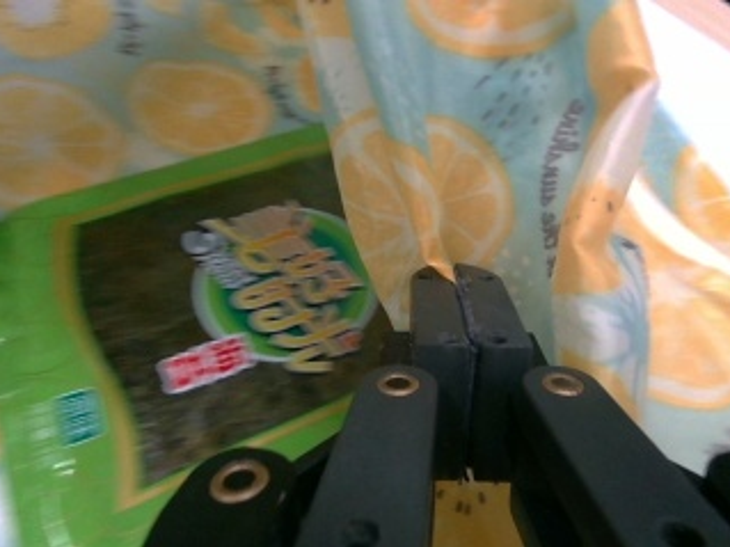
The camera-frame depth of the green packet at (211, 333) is 0.140 metres.
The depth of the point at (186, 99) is 0.181 metres.
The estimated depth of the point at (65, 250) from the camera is 0.150 metres.
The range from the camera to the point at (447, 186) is 0.110 metres.
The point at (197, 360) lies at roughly 0.136 metres from the camera.
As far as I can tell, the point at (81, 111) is 0.175 metres from the camera.
